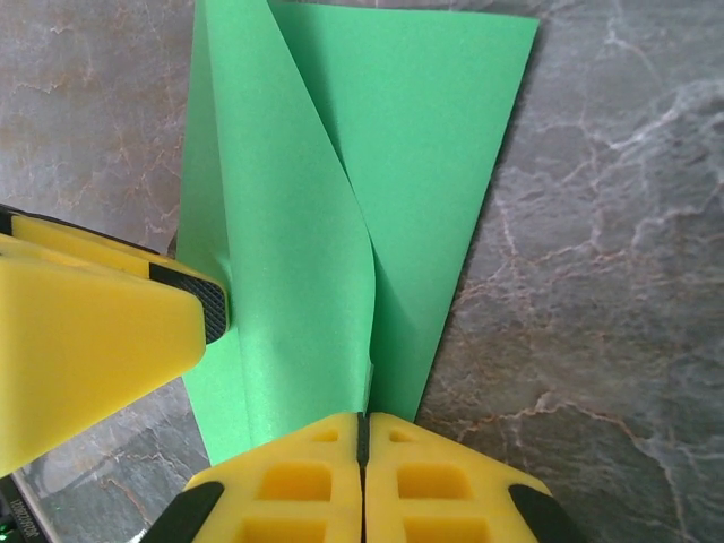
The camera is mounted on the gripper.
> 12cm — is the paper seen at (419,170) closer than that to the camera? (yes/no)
Yes.
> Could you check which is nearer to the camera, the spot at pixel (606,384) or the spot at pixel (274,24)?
The spot at pixel (606,384), I think.
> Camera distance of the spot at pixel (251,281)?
10.2cm, roughly.
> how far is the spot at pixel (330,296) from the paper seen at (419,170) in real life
roughly 3.2cm
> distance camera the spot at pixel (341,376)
It's about 9.5cm away.
